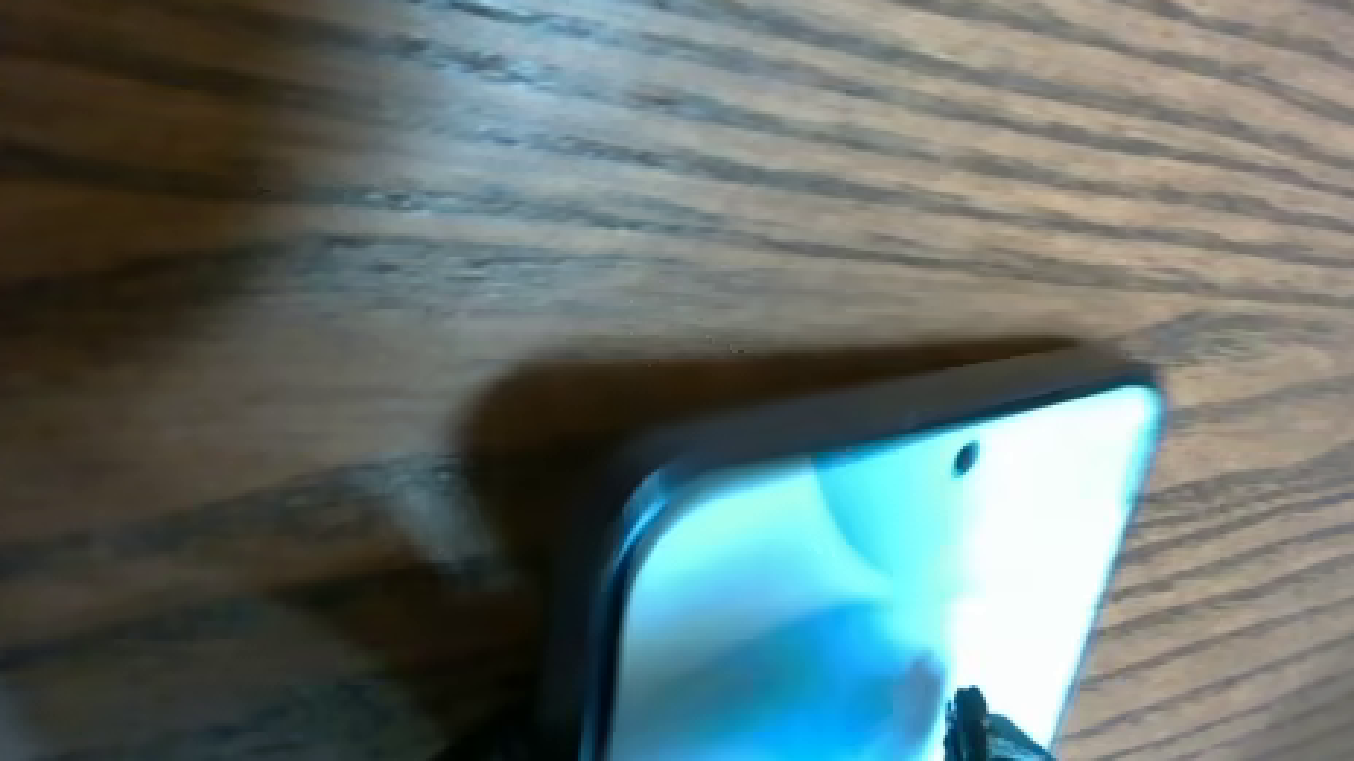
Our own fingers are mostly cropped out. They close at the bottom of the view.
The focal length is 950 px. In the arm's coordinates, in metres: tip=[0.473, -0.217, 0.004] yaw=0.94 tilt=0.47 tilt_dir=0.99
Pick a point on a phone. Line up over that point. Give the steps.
Phone: pixel (847, 558)
Going straight down, the gripper lands at: (744, 752)
Gap right in the picture ≈ 0.010 m
Gap up in the picture ≈ 0.020 m
Picture right, in the arm's axes = (cos(yaw), sin(yaw)) = (cos(0.94), sin(0.94)) = (0.590, 0.808)
Picture up, in the arm's axes = (-sin(yaw), cos(yaw)) = (-0.808, 0.590)
Move = gap right * picture right + gap up * picture up = 0.010 * (0.590, 0.808) + 0.020 * (-0.808, 0.590) = (-0.010, 0.020) m
Goal = tip + move = (0.473, -0.217) + (-0.010, 0.020) = (0.463, -0.197) m
Distance to move = sqrt((-0.010)^2 + 0.020^2) = 0.022 m
Lined up before the move (within 0.02 m)? 0.022 >= 0.02, so no
